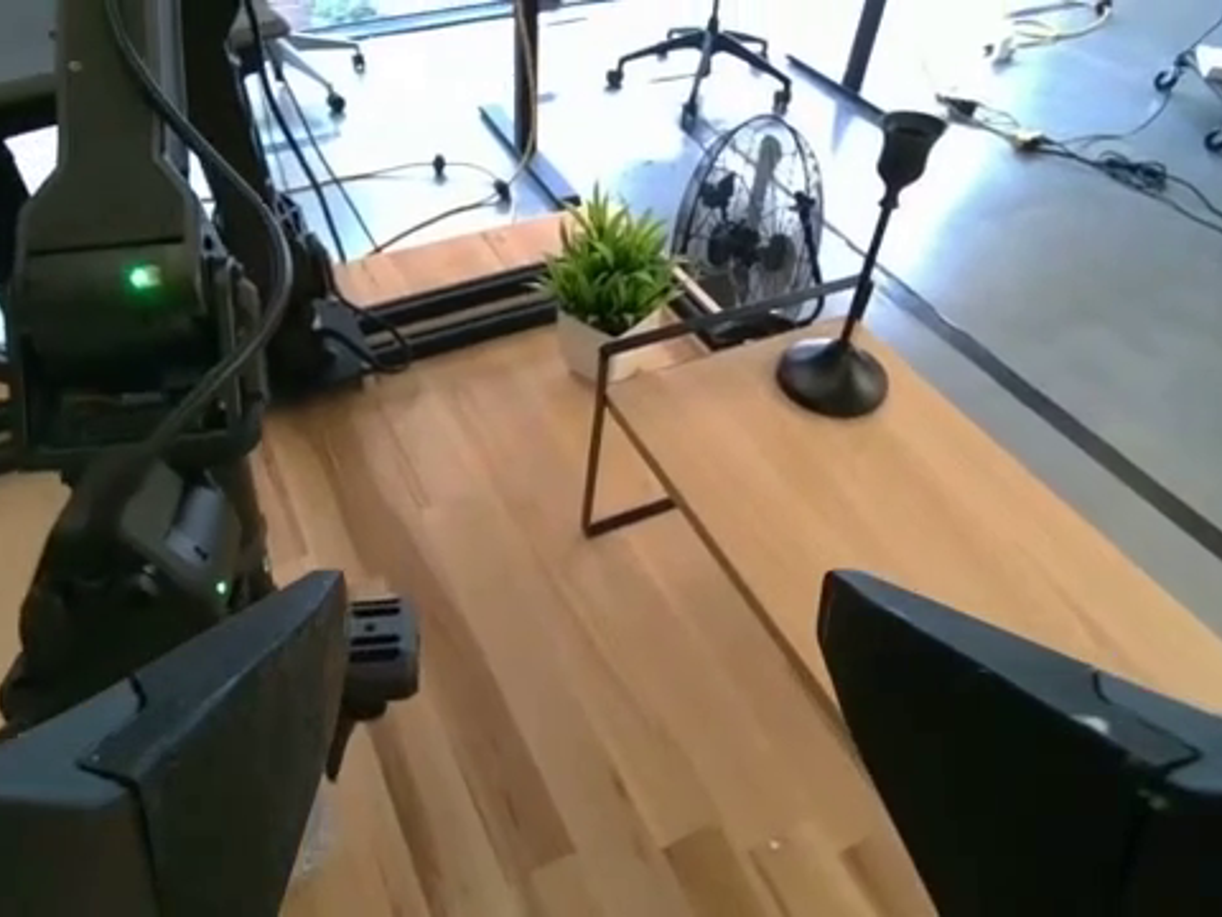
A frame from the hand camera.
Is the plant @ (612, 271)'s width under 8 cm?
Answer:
no
